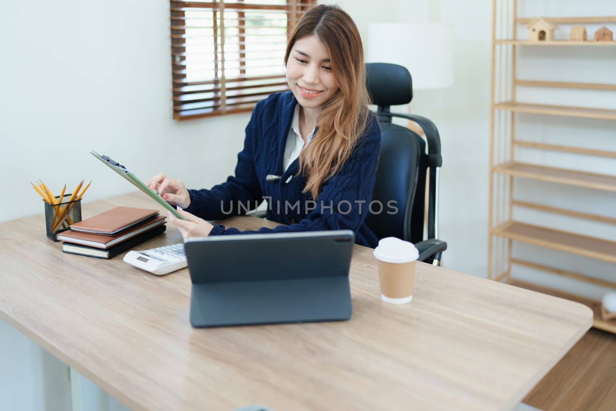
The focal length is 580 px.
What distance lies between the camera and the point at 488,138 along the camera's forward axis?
10.2 feet

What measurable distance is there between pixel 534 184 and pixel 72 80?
2268mm

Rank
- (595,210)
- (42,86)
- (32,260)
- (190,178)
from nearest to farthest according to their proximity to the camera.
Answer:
1. (32,260)
2. (42,86)
3. (190,178)
4. (595,210)

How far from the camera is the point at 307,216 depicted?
1.81 metres

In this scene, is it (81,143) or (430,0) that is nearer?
(81,143)

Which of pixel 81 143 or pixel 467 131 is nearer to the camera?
pixel 81 143

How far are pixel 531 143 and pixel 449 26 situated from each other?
2.38 ft

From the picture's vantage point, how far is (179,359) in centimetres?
104

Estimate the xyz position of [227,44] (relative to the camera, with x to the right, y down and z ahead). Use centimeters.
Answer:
(-35, -69, 246)

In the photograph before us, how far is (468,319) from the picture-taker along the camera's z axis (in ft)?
3.86

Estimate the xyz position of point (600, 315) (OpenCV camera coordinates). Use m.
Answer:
(1.41, 0.53, 2.77)

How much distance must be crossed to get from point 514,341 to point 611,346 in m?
1.88

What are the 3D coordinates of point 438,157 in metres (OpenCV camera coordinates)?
(0.44, -0.16, 1.95)

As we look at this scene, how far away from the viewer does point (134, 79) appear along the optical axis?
7.02 ft

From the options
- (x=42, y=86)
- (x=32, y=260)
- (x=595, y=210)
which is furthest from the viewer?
(x=595, y=210)

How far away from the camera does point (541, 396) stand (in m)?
2.29

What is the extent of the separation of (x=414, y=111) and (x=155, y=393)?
273 cm

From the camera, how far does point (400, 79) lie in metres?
1.90

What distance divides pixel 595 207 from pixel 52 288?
2.51m

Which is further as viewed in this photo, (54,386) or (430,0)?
(430,0)

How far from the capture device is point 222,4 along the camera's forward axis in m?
2.38

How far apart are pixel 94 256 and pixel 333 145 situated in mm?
728

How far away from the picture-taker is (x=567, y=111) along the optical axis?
2.59 m
